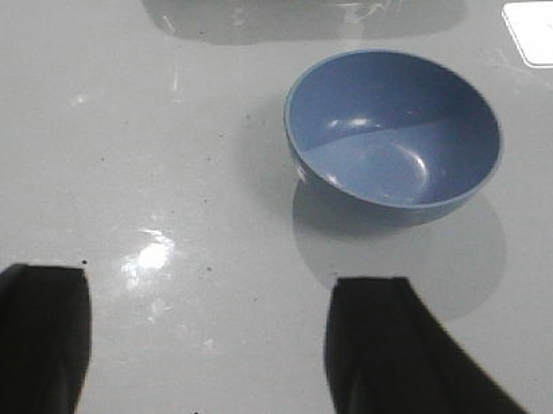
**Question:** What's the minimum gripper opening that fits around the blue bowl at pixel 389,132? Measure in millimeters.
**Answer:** 133 millimeters

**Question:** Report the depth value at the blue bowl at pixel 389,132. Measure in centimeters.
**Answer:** 47.5 centimeters

